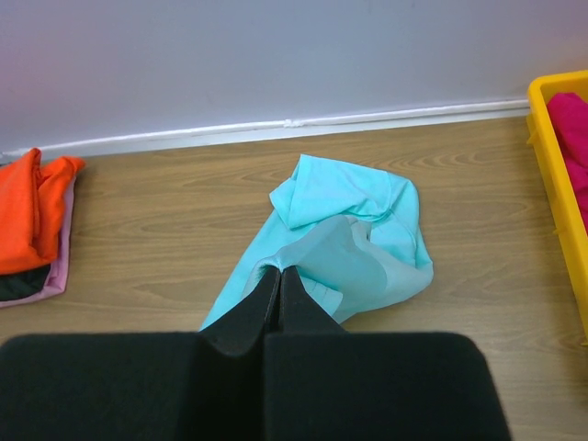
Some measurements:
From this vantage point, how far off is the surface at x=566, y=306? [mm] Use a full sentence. The surface at x=566, y=306 appears at a camera distance of 396 millimetres.
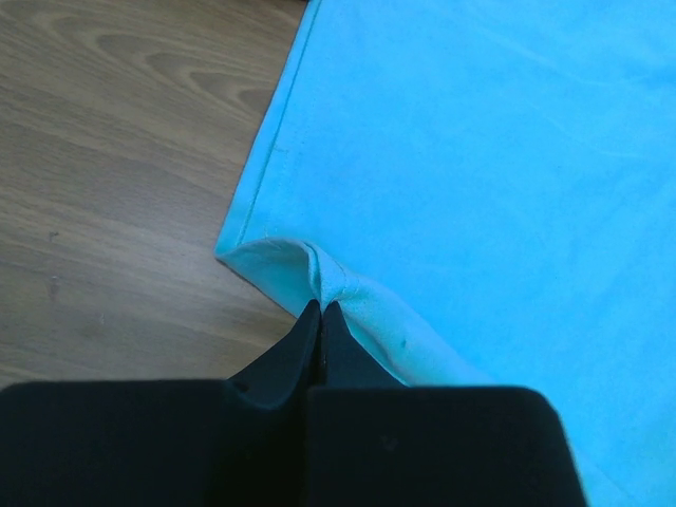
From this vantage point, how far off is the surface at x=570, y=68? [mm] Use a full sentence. The surface at x=570, y=68 appears at a camera distance of 293 millimetres.
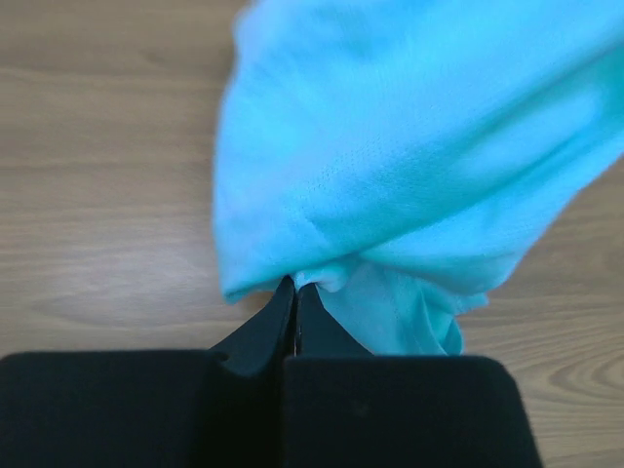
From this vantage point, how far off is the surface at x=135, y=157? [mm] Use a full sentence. The surface at x=135, y=157 appears at a camera distance of 220 millimetres.
